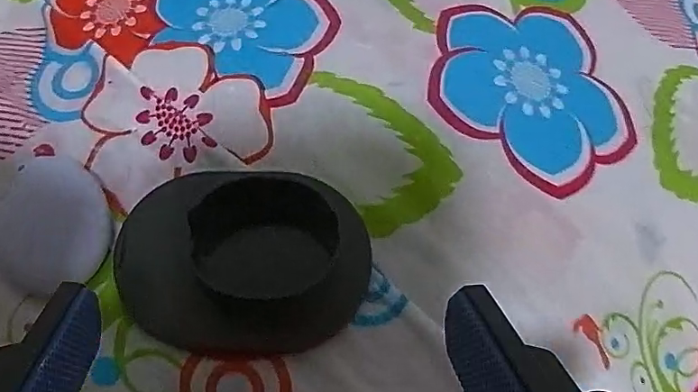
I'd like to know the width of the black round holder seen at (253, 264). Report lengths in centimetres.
About 4.8 cm.
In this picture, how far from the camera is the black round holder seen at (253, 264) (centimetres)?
Roughly 14.1 cm from the viewpoint.
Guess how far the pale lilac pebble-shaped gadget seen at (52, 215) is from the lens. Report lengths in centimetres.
The camera is 15.5 cm from the pale lilac pebble-shaped gadget seen at (52, 215).
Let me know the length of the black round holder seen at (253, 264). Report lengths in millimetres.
Roughly 72 mm.
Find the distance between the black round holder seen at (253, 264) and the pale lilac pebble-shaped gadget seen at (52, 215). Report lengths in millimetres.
Straight line: 62 mm.
